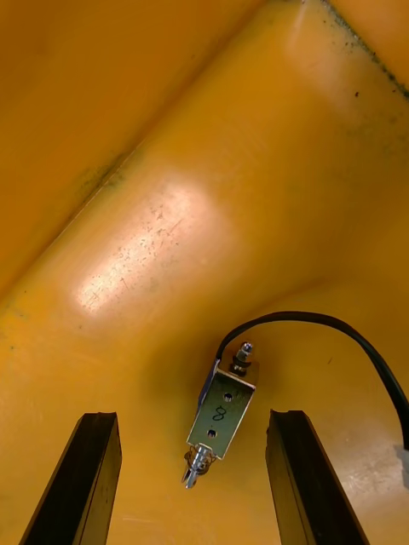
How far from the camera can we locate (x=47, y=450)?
0.14 m

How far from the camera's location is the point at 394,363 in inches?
4.21

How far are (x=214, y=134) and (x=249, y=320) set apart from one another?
6.1 centimetres

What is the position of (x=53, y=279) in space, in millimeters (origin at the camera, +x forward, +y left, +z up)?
(123, 53, -6)

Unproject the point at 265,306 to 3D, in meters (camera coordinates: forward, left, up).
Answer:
(0.111, -0.023, -0.014)

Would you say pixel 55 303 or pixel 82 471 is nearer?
pixel 82 471

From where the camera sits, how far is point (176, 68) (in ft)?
0.29

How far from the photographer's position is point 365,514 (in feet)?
0.39

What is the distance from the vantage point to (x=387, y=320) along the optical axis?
10.5 centimetres

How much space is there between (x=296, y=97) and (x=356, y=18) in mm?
24

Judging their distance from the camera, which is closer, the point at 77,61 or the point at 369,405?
the point at 77,61

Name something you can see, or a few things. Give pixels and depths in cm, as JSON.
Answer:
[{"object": "yellow bin", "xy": [170, 213], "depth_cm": 11.0}]

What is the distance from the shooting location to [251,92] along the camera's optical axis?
0.325 feet

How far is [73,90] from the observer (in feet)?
0.23

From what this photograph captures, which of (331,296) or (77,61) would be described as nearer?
(77,61)

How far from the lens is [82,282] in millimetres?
121

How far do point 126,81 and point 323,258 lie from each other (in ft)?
0.24

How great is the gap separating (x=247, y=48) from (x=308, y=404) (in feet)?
0.38
